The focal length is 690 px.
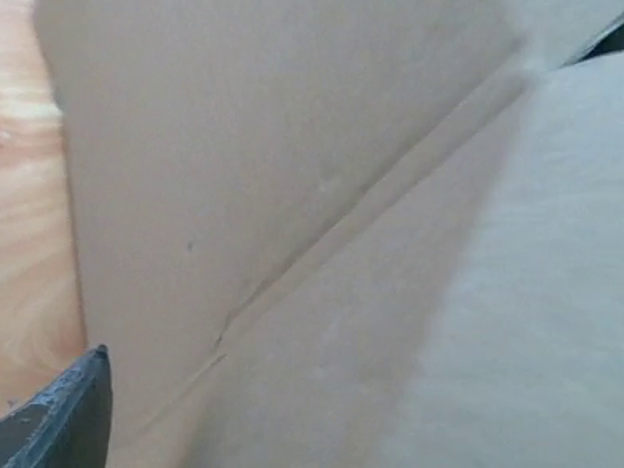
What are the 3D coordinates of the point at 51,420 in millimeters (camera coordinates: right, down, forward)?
(-38, 27, 94)

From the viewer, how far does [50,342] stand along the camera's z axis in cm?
30.8

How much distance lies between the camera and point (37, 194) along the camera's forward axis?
1.083 feet

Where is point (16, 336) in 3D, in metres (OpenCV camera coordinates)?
(-0.136, 0.047, 0.301)

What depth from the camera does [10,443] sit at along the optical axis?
0.086 metres

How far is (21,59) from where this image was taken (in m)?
0.351

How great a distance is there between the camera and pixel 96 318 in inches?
11.85

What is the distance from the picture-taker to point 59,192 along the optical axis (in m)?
0.336

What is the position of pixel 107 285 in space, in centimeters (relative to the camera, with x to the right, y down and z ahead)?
(-8.7, 2.2, 28.4)

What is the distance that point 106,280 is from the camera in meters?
0.287

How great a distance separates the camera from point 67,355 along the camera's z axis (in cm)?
31.1

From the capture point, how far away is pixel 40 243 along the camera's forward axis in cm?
32.2
